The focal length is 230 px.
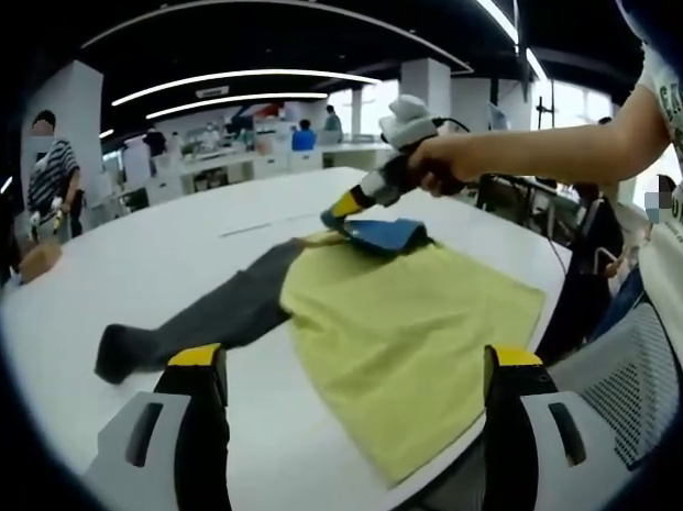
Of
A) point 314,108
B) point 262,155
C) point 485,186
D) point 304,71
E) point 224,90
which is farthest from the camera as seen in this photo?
point 314,108

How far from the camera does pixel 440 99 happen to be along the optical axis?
11.319ft

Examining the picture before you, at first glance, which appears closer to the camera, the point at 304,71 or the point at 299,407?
the point at 299,407

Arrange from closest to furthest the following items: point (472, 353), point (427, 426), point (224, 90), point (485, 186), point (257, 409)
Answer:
1. point (427, 426)
2. point (257, 409)
3. point (472, 353)
4. point (485, 186)
5. point (224, 90)

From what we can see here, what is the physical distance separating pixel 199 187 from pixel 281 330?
492.0cm

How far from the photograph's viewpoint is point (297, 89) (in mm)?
5439

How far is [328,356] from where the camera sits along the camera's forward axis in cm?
23.2

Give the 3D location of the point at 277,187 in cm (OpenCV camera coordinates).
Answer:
(-25.7, -27.0, 88.4)

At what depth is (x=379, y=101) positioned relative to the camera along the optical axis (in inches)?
191.55

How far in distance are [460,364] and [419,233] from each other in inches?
12.27

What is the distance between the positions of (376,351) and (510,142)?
27.7 centimetres

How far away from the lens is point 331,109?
4448mm

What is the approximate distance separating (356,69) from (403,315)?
19.718 ft

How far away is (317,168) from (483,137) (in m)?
2.519

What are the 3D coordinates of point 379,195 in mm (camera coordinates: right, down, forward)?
(47, -75, 280)

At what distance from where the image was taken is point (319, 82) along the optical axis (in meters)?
5.338

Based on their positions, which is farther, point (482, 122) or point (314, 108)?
point (314, 108)

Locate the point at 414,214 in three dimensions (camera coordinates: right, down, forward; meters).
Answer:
(0.195, -0.110, 0.602)

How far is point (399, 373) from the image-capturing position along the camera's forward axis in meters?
0.210

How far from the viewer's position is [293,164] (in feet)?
7.761

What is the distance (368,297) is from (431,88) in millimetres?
4606

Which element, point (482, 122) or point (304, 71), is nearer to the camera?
point (482, 122)

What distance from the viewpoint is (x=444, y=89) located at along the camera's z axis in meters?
3.400
